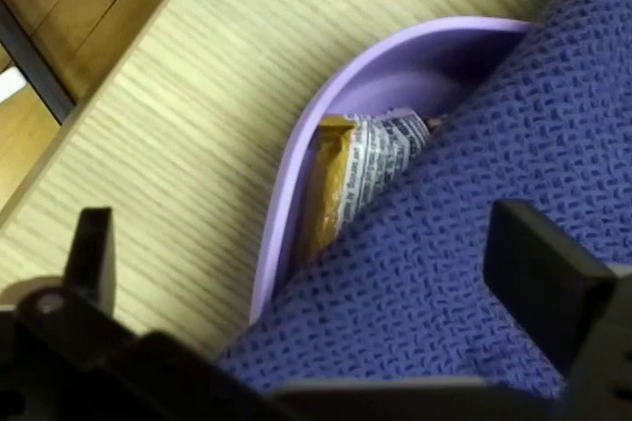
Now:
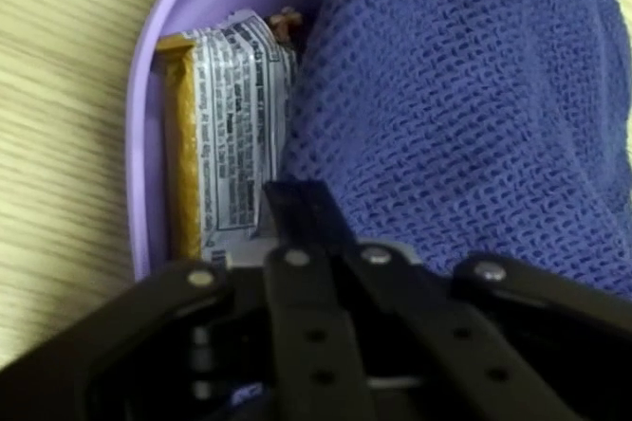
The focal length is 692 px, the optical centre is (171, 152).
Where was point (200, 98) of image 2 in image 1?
[350, 176]
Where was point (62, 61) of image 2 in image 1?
[225, 115]
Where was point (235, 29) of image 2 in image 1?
[394, 123]
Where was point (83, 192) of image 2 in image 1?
[215, 242]
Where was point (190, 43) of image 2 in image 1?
[350, 124]
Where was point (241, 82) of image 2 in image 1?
[392, 171]
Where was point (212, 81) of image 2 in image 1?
[364, 163]
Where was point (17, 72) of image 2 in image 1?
[184, 116]
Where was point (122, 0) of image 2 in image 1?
[293, 75]
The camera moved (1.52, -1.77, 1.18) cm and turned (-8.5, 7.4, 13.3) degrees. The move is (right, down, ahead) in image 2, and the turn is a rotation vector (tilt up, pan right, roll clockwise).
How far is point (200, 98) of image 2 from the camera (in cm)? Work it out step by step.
Match in image 1: (350, 176)
Lens distortion: small
Corrected for the turn = (350, 176) rotated by (8.5, -7.4, -13.3) degrees = (248, 43)
Parallax in y = 43 - 98 = -55 px
Pixels from centre = 43 - 152 = -109 px
Depth = (focal length · move down - pixels from centre · move ahead) / parallax = (692 · (-1.77) - (-109) · 1.18) / (-55) = (-1224.84 - (-128.62)) / (-55) = -1096.22 / (-55) = 19.9 cm
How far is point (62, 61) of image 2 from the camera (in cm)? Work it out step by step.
Match in image 1: (225, 115)
Lens distortion: small
Corrected for the turn = (225, 115) rotated by (8.5, -7.4, -13.3) degrees = (114, 10)
Parallax in x = 114 - 62 = 52 px
Pixels from centre = 114 - 171 = -57 px
Depth = (focal length · move right - pixels from centre · move ahead) / parallax = (692 · 1.52 - (-57) · 1.18) / 52 = (1051.84 - (-67.26)) / 52 = 1119.1 / 52 = 21.5 cm
